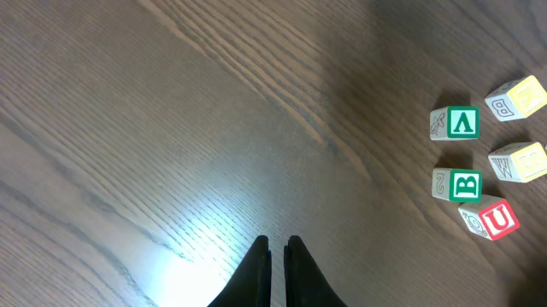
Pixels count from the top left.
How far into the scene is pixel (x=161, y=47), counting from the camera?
29.7 centimetres
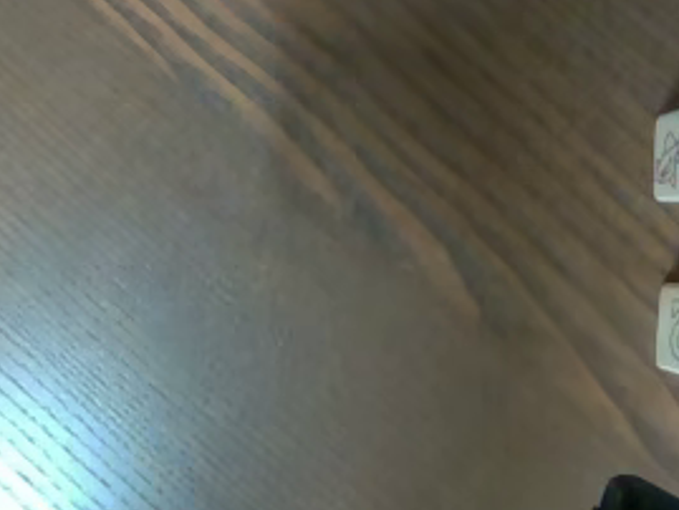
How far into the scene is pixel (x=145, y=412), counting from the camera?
28.6 centimetres
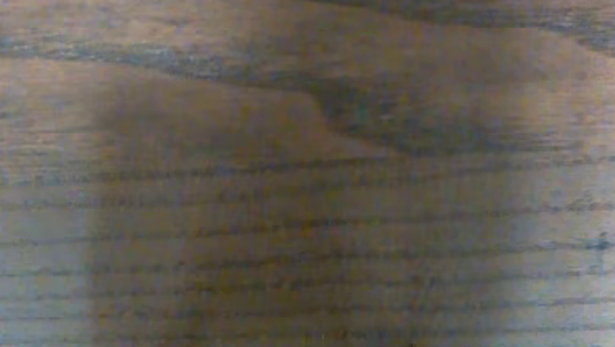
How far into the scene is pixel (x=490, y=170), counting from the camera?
9.3 centimetres
